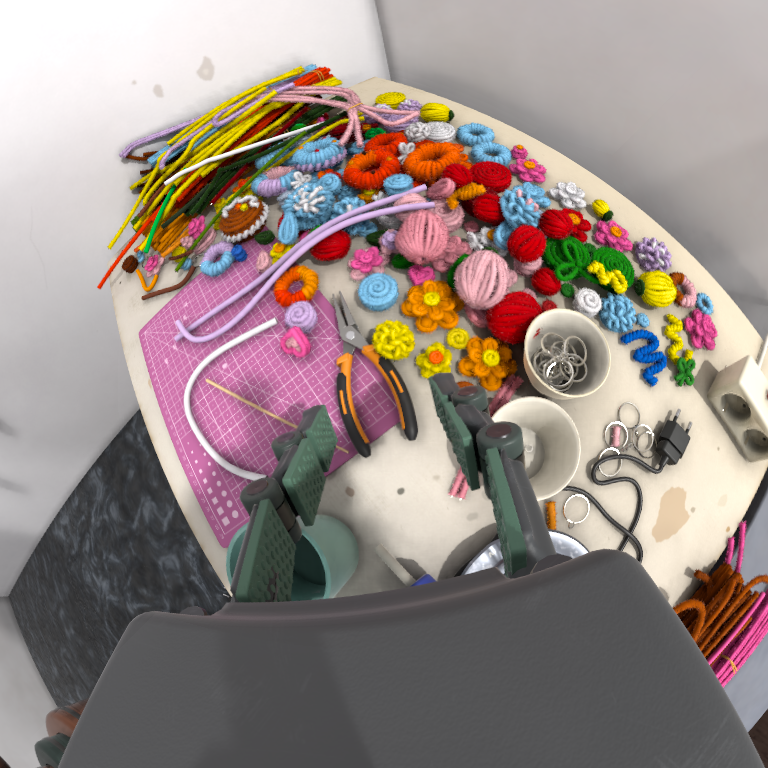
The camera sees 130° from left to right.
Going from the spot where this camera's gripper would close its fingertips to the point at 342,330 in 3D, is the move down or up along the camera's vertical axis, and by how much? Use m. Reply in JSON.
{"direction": "up", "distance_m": 0.068}

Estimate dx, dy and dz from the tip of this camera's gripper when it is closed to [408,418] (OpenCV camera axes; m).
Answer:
(0.020, 0.006, 0.092)

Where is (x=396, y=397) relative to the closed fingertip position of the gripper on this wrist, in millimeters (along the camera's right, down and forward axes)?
(11, -10, 100)

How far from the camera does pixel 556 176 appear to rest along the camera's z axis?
33.1 centimetres

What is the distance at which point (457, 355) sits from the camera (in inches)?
11.19

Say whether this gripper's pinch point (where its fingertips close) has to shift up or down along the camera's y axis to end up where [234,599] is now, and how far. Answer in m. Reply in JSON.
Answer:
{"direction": "down", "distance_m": 0.035}

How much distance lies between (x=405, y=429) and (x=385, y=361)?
0.059 metres

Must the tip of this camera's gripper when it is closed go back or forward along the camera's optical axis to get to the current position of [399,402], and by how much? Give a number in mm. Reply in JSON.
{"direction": "forward", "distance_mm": 98}

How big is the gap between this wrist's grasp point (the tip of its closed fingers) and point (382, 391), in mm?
115

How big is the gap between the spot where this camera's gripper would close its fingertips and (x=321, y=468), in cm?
3.7

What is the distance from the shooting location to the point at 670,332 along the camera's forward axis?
246 millimetres

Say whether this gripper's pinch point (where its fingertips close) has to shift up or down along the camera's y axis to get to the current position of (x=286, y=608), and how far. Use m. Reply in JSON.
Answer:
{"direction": "down", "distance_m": 0.019}

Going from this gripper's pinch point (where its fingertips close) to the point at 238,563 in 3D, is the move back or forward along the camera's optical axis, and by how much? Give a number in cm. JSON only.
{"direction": "back", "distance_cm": 9.0}

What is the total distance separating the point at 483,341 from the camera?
27.1 centimetres

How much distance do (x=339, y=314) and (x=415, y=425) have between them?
122 millimetres

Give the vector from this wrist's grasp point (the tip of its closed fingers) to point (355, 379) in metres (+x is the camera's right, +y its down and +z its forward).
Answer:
(-0.023, -0.025, 0.121)

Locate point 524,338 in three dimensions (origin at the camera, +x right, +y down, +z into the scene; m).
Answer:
(0.112, -0.036, 0.252)

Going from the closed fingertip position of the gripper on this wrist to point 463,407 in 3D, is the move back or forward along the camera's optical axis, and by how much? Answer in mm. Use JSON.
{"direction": "back", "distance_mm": 34}

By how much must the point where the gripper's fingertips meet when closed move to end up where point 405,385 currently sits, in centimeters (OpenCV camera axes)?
(1.8, -2.0, 10.3)
